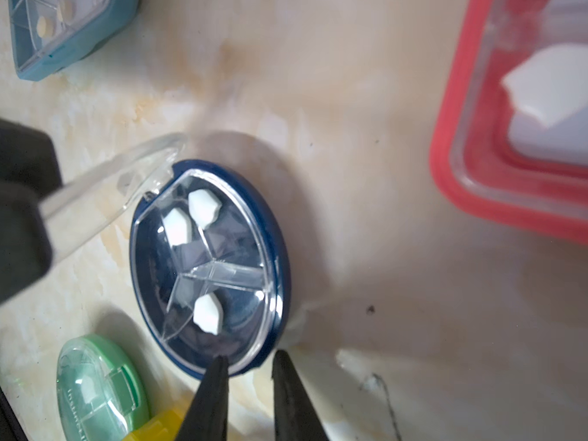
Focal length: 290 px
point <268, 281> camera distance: 9.5 centimetres
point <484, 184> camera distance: 6.7 centimetres
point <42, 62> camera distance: 14.1 centimetres
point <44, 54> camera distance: 13.7 centimetres
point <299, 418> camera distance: 7.0 centimetres
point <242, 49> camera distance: 10.2 centimetres
